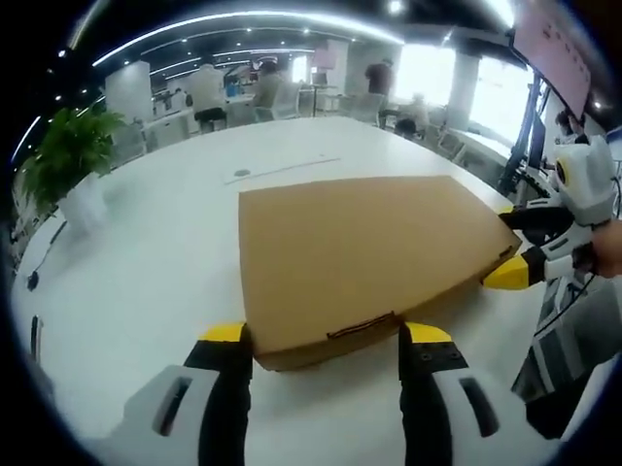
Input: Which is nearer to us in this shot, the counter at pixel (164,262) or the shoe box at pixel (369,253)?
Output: The shoe box
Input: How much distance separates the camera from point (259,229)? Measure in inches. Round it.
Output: 6 in
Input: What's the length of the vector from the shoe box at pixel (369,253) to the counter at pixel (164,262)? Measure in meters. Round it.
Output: 0.28 m
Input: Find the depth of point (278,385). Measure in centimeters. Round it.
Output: 14 cm
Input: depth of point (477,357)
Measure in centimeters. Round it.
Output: 15 cm
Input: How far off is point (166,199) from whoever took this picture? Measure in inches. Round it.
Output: 14 in
